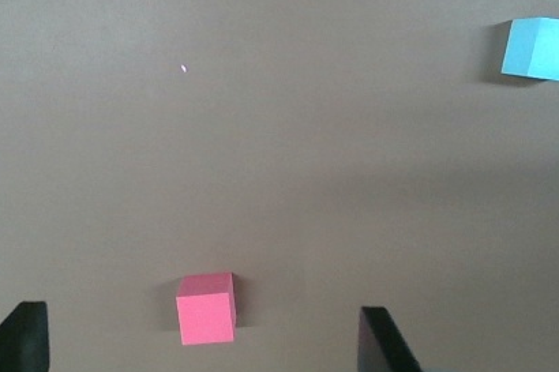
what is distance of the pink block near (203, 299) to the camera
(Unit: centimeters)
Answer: 59.6 centimeters
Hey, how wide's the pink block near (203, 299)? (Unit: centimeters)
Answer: 6.5 centimeters
